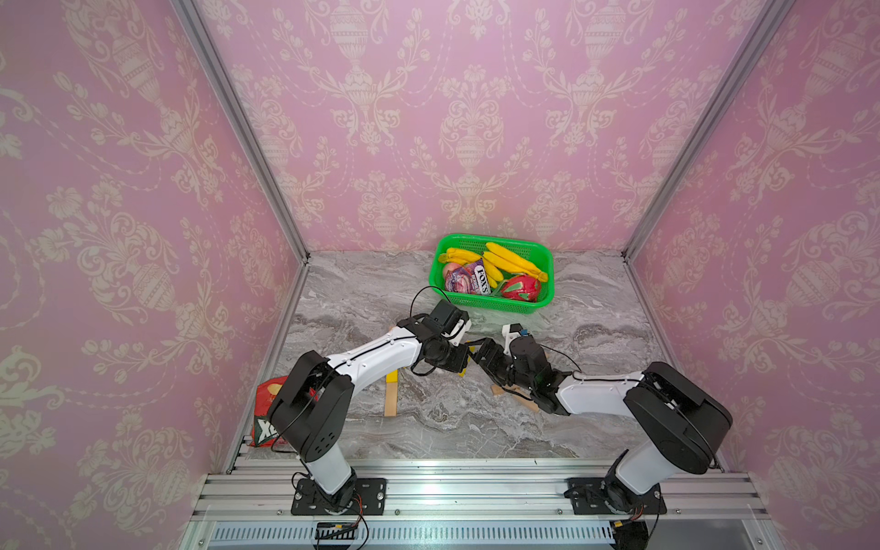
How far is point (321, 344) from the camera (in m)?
1.00
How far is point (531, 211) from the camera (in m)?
1.12
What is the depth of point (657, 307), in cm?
111.5
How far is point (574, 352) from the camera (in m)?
0.99
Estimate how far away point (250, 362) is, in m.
0.95
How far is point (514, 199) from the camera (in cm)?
107.8
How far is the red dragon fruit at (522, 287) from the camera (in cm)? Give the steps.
Endpoints: (503, 283), (541, 291)
Physical size ≈ 11.5 cm
Size in pixels = √((541 - 503)² + (291 - 283)²) = 39 px
Focal length ≈ 340 px
Distance from the camera = focal length · physical size / size in pixels = 340 · 11.5 / 39 = 100.3 cm
